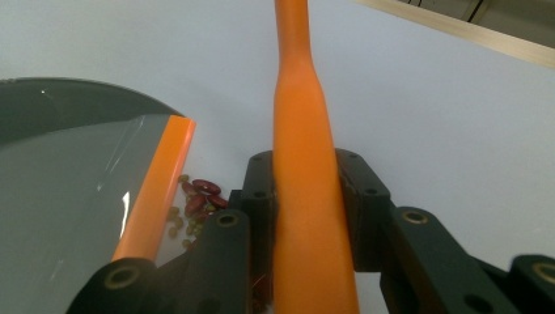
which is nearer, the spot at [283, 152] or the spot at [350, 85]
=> the spot at [283, 152]
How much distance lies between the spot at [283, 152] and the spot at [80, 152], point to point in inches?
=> around 5.5 in
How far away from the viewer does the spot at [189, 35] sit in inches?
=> around 10.5 in
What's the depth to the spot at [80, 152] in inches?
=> around 6.8 in
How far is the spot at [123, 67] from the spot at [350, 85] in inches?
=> around 7.3 in
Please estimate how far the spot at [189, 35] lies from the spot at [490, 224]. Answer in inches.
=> around 10.8 in
